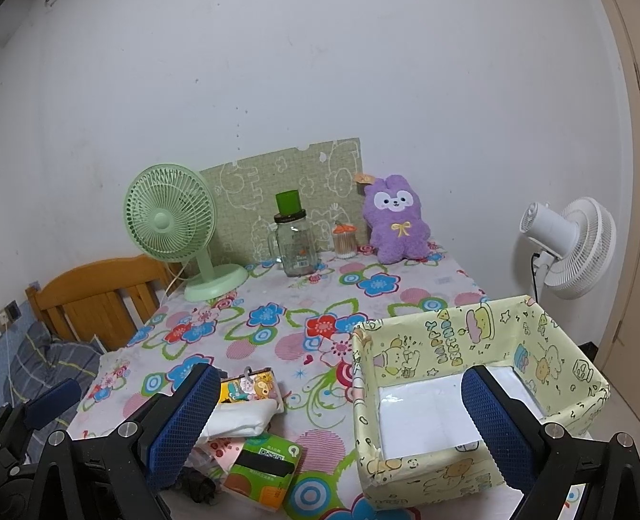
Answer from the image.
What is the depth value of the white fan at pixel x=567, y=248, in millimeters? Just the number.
544
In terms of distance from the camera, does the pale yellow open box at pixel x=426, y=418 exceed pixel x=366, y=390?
Yes
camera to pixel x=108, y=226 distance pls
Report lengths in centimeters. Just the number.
76.7
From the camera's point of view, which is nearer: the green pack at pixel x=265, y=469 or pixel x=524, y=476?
pixel x=524, y=476
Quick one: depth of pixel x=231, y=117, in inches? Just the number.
26.2
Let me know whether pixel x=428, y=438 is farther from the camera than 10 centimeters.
Yes
